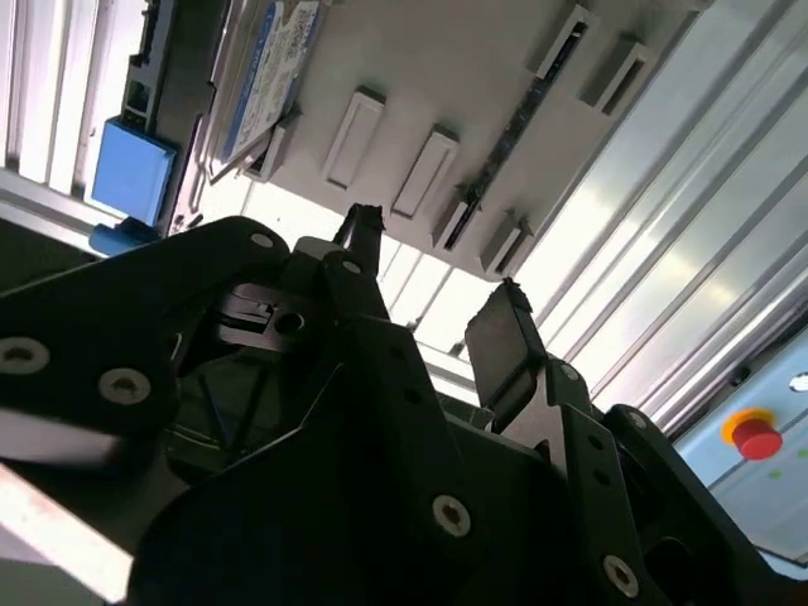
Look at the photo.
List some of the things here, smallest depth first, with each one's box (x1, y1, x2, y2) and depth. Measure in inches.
black plastic part: [121, 0, 230, 235]; 5.6 in
blue plastic block: [92, 117, 175, 226]; 5.9 in
red emergency stop button: [732, 419, 783, 461]; 13.9 in

